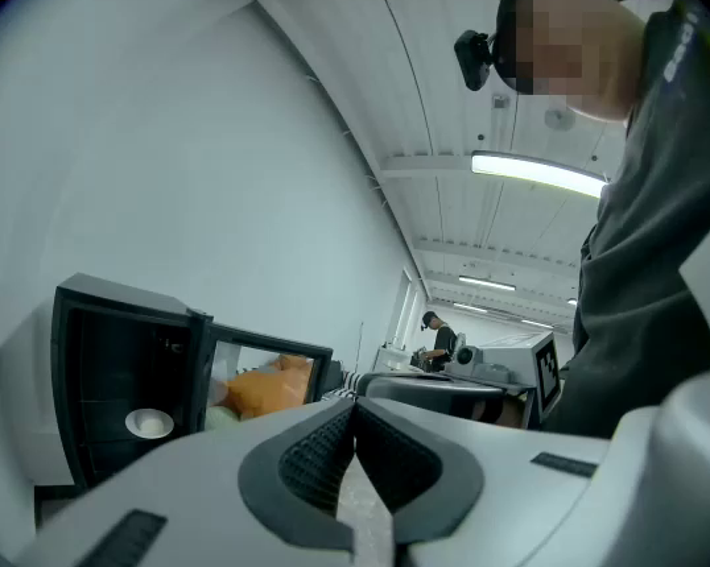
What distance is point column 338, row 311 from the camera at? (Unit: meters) 2.03 m.
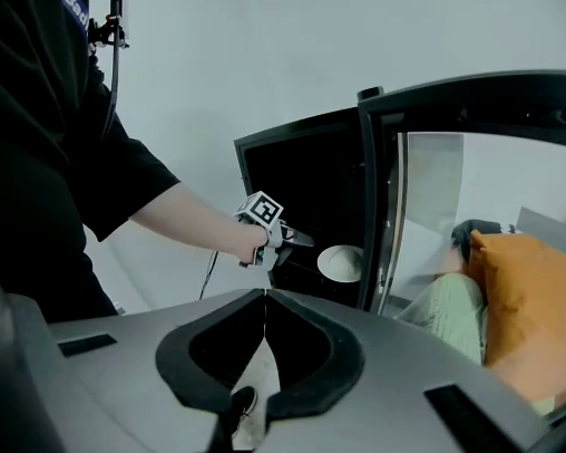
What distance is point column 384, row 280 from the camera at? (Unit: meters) 0.25 m.
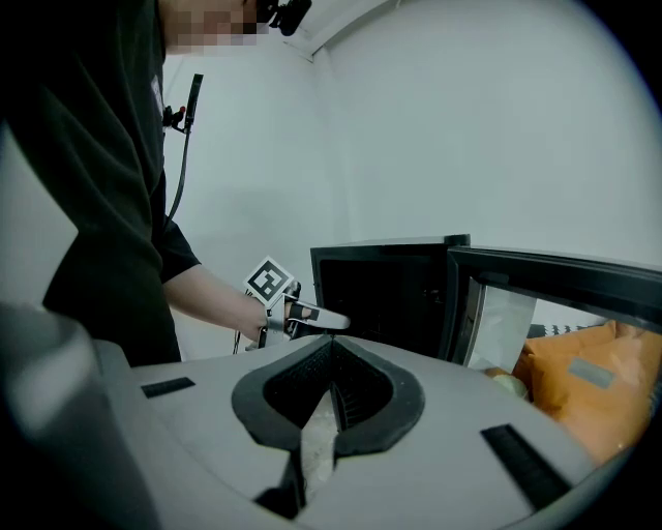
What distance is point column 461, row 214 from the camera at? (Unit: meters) 0.55 m.
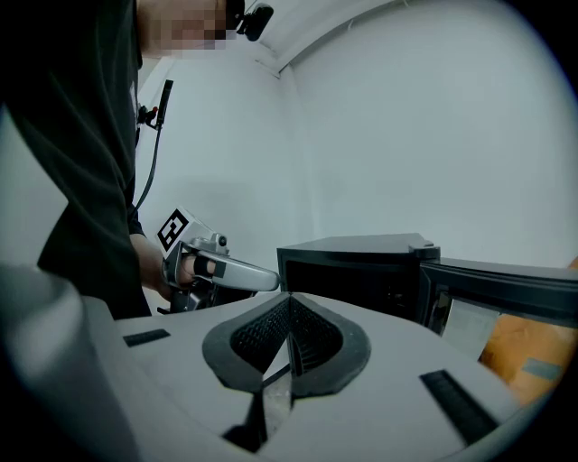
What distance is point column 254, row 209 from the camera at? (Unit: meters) 0.74 m.
